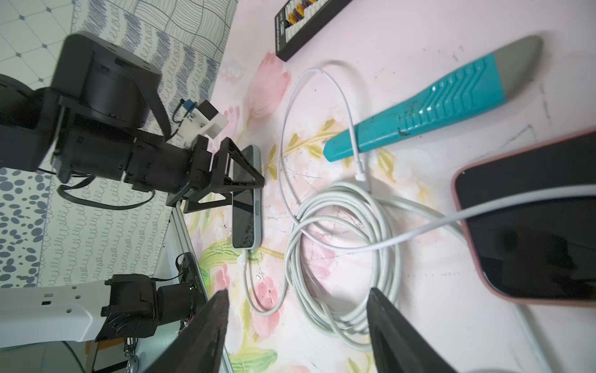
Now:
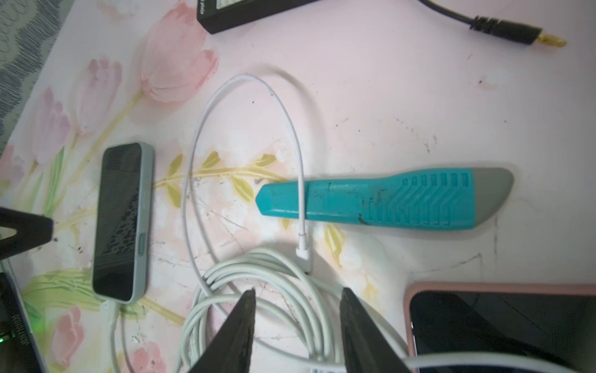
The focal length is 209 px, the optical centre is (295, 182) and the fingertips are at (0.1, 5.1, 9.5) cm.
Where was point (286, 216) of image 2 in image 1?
[346, 156]
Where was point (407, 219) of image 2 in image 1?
[438, 116]
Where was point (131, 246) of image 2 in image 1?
[251, 211]
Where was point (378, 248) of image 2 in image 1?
[425, 156]
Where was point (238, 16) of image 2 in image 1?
[300, 40]
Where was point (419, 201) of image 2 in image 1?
[446, 98]
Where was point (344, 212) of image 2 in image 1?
[386, 132]
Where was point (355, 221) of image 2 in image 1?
[397, 137]
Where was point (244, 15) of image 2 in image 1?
[303, 37]
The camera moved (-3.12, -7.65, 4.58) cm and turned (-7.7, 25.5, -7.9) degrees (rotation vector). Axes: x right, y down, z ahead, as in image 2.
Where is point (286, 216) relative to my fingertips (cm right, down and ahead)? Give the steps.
In image 1: (346, 156)
Lens distortion: small
With the camera's turn undone = (346, 156) rotated by (7.7, -25.5, 7.9) degrees = (257, 128)
Shift in y = 128 - 216 = -88 px
Pixels from centre = 128 - 182 = -54 px
Depth = (focal length * move down - pixels from centre * move ahead) / shift = (209 * (-7.65) - (-54) * 4.58) / (-88) = (-1598.85 - (-247.32)) / (-88) = -1351.53 / (-88) = 15.4 cm
Right of the camera: about -0.6 cm
Down from the camera: about 2.3 cm
Offset = (right, down, depth) - fingertips = (-0.6, 2.3, 15.4) - (0.1, 5.1, 9.5) = (-0.7, -2.8, 5.9) cm
If I closed now, would that point be between the fingertips? no
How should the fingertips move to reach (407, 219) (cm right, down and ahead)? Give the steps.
In image 1: (438, 116)
Lens distortion: small
With the camera's turn undone = (438, 116) rotated by (7.7, -25.5, 7.9) degrees = (339, 110)
Shift in y = 110 - 219 = -109 px
Pixels from centre = 110 - 182 = -72 px
Depth = (focal length * move down - pixels from centre * move ahead) / shift = (209 * (-7.65) - (-72) * 4.58) / (-109) = (-1598.85 - (-329.76)) / (-109) = -1269.09 / (-109) = 11.6 cm
Right of the camera = (x - centre x) * depth / focal length = (407 - 295) * 11.6 / 209 = 6.2 cm
Down from the camera = (y - centre y) * depth / focal length = (219 - 182) * 11.6 / 209 = 2.1 cm
Offset = (right, down, depth) - fingertips = (6.2, 2.1, 11.6) - (0.1, 5.1, 9.5) = (6.1, -3.0, 2.1) cm
If I closed now, would that point be between the fingertips? no
